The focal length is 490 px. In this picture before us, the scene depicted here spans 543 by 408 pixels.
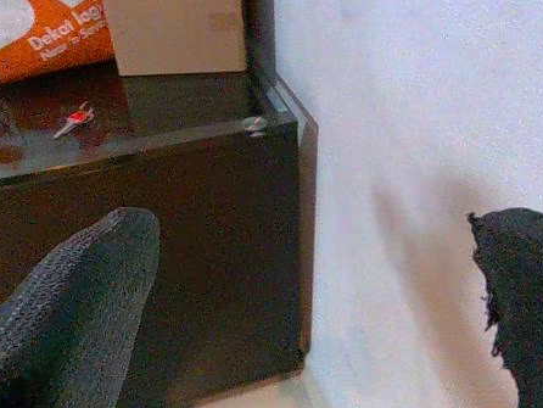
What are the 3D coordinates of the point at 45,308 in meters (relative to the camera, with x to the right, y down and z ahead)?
(-0.030, 0.014, 0.066)

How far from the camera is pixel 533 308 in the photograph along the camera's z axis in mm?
82

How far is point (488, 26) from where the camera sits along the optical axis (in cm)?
25.7

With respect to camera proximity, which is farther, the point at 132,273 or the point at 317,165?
the point at 317,165

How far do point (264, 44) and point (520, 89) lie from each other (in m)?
0.487

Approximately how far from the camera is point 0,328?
0.063 metres

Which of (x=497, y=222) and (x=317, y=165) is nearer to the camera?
(x=497, y=222)

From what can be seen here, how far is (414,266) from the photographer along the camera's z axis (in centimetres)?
42.1

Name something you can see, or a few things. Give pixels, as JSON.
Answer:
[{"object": "black cabinet", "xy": [217, 258]}]

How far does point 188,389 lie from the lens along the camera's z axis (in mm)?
836

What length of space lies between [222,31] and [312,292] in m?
0.410

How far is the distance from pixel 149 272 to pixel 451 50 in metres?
0.261

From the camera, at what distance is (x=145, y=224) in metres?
0.095

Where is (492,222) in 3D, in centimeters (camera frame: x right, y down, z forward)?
(4.4, 0.4, 9.7)

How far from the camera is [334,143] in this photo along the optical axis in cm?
53.6

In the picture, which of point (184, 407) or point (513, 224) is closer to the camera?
point (513, 224)

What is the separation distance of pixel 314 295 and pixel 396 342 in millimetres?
281

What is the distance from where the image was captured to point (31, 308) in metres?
0.066
